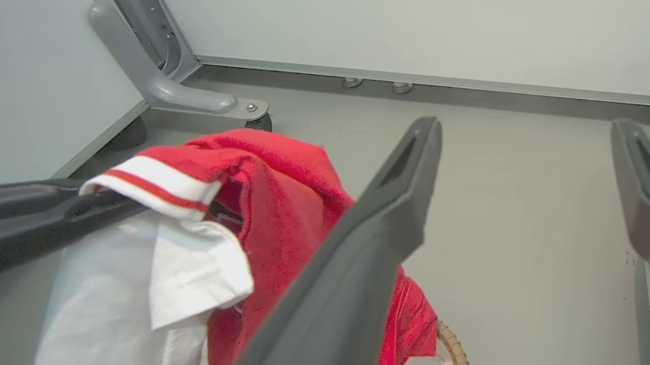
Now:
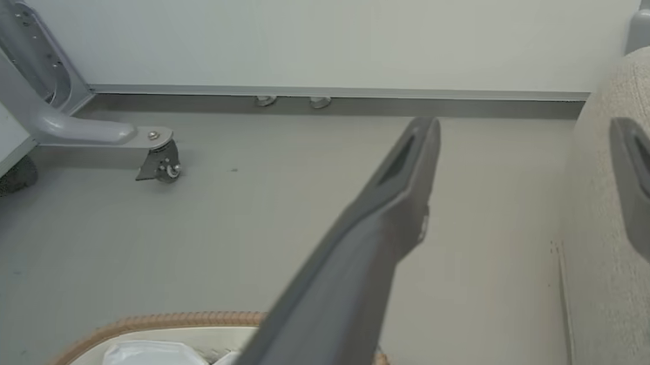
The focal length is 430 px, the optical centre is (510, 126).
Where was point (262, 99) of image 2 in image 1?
[349, 81]
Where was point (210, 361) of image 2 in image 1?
hidden
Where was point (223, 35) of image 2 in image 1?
[320, 17]
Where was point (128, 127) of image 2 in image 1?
[229, 98]
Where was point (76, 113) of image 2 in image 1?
[183, 81]
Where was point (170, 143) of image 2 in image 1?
[265, 116]
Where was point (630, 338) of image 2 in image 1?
out of view
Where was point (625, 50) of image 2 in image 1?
out of view
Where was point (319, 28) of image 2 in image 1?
[410, 15]
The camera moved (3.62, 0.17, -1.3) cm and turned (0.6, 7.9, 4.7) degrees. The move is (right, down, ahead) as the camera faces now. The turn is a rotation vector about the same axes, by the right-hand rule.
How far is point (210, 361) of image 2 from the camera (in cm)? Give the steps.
In image 1: hidden, so can't triangulate
Estimated depth ≈ 40.0 cm
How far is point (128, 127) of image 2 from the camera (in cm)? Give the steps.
In image 1: (229, 98)
Lens distortion: too large to triangulate
Estimated depth ≈ 68.2 cm
